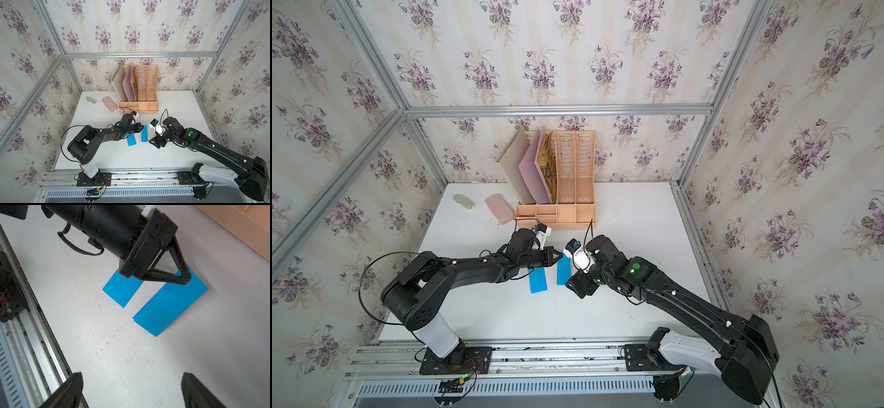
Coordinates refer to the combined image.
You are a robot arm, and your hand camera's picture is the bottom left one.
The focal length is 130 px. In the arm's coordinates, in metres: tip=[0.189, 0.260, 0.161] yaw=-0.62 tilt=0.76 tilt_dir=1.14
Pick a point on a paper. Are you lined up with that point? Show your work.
Paper: at (170, 303)
Where the gripper would land, going straight down: (145, 359)
Error right in the picture ≈ 0.047 m
Error up in the picture ≈ 0.084 m
Picture right, in the arm's axes = (cos(yaw), sin(yaw)) = (cos(-0.62), sin(-0.62)) = (0.814, -0.581)
Picture up, in the arm's axes = (-sin(yaw), cos(yaw)) = (0.581, 0.814)
Move = error right * picture right + error up * picture up = 0.047 * (0.814, -0.581) + 0.084 * (0.581, 0.814) = (0.087, 0.041) m
Goal = tip + move = (0.189, 0.260) + (0.087, 0.041) = (0.276, 0.301) m
Length of the move = sqrt(0.087^2 + 0.041^2) = 0.096 m
Lined up (within 0.02 m)? 0.096 >= 0.02, so no
